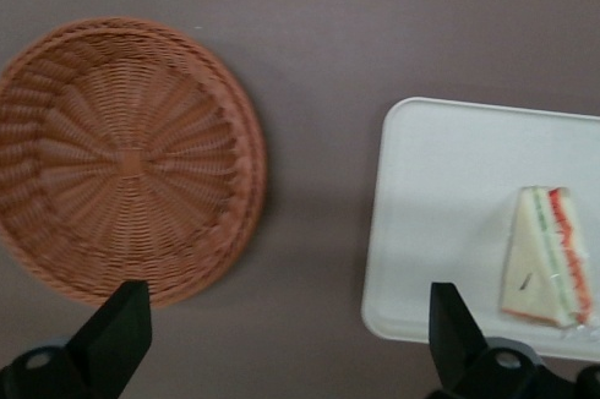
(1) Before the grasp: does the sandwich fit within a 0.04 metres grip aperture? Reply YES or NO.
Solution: NO
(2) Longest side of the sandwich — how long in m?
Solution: Approx. 0.138 metres
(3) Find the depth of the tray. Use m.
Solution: Approx. 0.513 metres
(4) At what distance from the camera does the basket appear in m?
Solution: Approx. 0.510 metres
